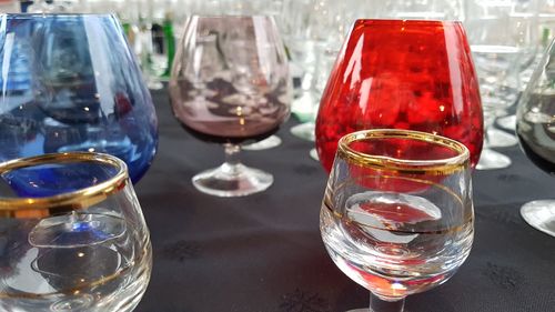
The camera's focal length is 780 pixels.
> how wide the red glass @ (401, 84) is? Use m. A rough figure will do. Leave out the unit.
0.08
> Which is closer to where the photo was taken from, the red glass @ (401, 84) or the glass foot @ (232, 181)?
red glass
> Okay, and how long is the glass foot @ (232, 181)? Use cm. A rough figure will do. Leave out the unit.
5
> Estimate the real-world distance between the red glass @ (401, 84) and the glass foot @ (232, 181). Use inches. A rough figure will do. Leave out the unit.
5
